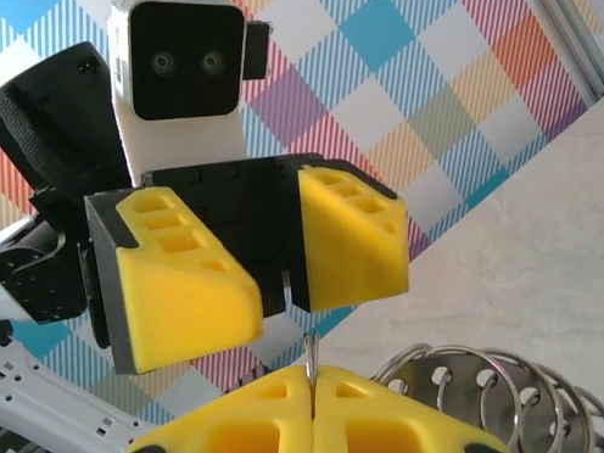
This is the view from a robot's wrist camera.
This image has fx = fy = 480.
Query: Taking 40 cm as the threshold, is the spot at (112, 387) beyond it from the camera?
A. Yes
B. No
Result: A.
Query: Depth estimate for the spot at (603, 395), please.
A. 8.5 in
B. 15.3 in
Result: B.
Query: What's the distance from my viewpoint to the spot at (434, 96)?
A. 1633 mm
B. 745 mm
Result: B.
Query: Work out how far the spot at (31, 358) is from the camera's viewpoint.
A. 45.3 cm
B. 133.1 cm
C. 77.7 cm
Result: A.
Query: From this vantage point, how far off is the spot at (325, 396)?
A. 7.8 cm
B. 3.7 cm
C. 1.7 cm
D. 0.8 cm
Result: A.
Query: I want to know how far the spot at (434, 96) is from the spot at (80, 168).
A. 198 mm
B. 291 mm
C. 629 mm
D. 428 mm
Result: C.
